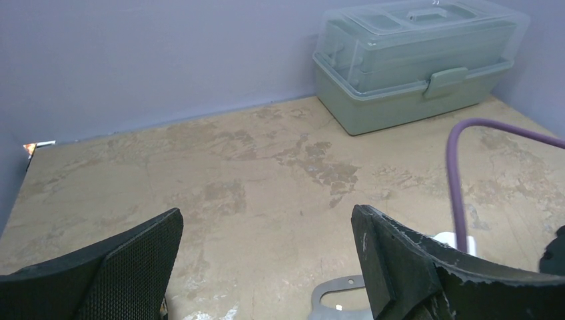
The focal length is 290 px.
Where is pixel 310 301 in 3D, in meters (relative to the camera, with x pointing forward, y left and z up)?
(0.393, -0.033, -0.192)

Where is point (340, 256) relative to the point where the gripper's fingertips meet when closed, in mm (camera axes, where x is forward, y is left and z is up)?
(292, -91, -120)

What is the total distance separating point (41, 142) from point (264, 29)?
55.4 cm

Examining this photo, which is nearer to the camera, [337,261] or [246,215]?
[337,261]

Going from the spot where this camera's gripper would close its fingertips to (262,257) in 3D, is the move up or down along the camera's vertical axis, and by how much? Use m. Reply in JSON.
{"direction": "down", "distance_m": 0.120}

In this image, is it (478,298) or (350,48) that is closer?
(478,298)

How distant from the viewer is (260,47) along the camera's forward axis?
2.126ft

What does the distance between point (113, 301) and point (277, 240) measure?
0.390m

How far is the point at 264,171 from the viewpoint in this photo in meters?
0.564

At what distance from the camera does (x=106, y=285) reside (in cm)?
7.6

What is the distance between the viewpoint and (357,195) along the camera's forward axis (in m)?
0.524

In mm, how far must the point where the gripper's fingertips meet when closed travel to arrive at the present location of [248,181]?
404

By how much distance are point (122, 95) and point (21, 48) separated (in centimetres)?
17.0

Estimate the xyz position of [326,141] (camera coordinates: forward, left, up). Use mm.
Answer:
(628, -86, 47)

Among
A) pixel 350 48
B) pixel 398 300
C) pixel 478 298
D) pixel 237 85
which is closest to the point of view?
pixel 478 298

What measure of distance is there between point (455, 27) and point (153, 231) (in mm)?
648

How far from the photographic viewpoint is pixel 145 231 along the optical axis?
10.1cm

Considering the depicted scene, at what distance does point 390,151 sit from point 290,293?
36.1 centimetres

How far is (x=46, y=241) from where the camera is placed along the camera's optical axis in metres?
0.455

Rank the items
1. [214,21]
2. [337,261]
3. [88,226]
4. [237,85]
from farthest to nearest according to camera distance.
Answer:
[237,85] > [214,21] > [88,226] > [337,261]

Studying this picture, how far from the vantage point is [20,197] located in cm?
51.5

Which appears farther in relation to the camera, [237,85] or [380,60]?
[237,85]

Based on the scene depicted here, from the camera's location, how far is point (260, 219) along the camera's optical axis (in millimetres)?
487

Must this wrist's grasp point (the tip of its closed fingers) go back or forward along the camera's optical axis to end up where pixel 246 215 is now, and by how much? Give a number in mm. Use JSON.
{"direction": "forward", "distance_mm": 344}

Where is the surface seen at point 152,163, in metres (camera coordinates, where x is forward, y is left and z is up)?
(0.579, 0.274, -0.001)

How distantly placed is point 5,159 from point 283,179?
1.798 feet

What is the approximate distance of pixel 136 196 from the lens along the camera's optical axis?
520 mm
